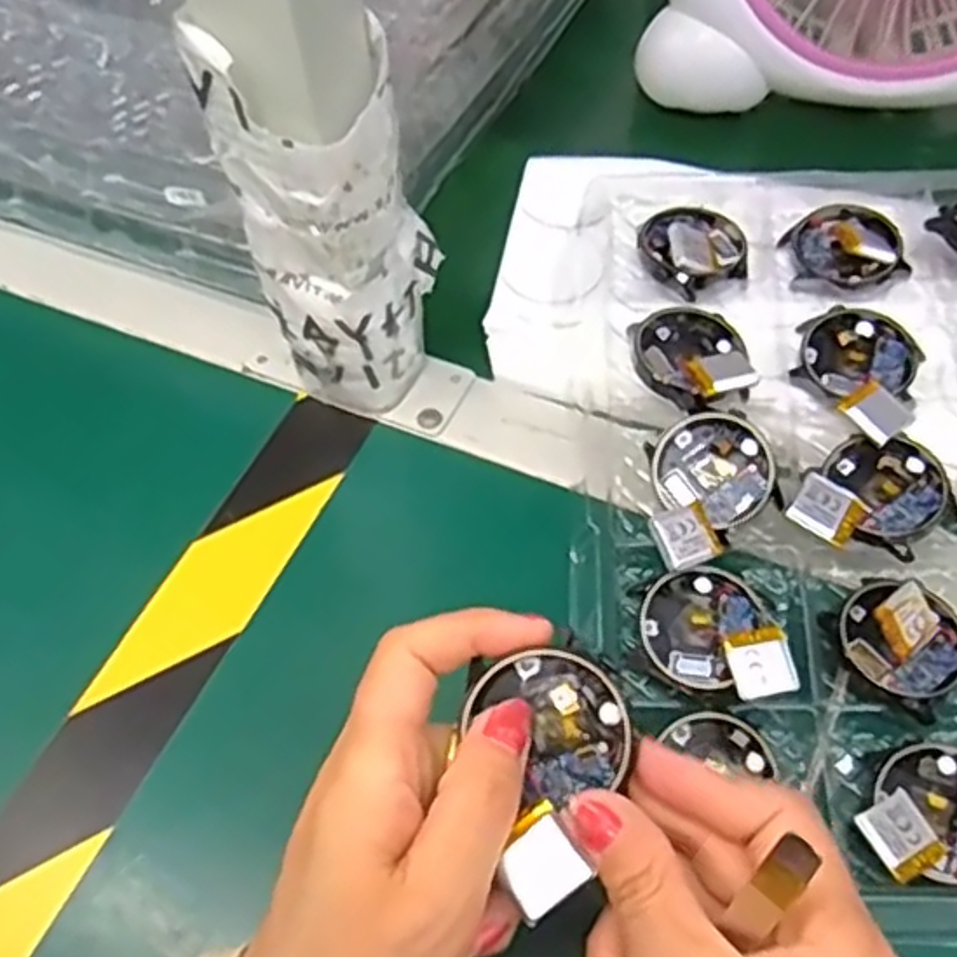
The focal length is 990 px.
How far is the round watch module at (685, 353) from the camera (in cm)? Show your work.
Opposite edges: (632, 357), (749, 357)
Physical size ≈ 4.6 cm
Size in the image = 749 − 632 = 117 px
Depth = focal length × physical size ÷ size in the image = 990 × 4.6 ÷ 117 = 38.9 cm
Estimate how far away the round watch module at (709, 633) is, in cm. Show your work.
Opposite edges: (639, 635), (786, 635)
Physical size ≈ 5.2 cm
Size in the image = 786 − 639 = 147 px
Depth = focal length × physical size ÷ size in the image = 990 × 5.2 ÷ 147 = 35.0 cm
